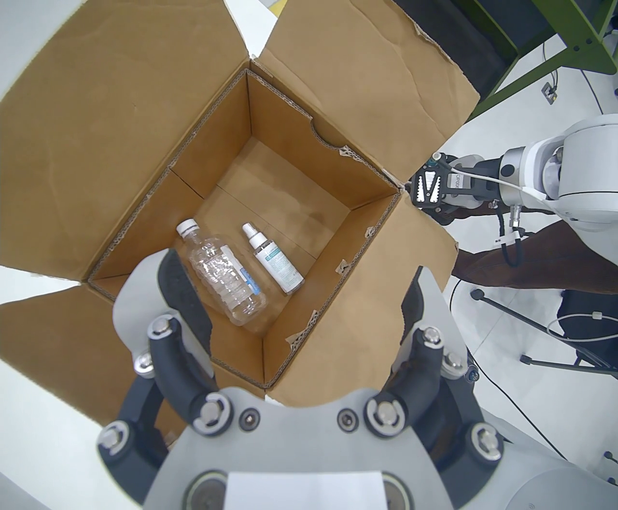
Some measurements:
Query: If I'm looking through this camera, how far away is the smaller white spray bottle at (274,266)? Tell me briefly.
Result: Roughly 38.5 cm.
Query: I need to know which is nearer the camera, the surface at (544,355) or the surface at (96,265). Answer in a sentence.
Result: The surface at (96,265) is nearer.
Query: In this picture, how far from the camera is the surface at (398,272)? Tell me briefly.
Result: Somewhere near 27.0 cm.
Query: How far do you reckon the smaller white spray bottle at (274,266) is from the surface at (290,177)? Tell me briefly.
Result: About 16.6 cm, straight-line.
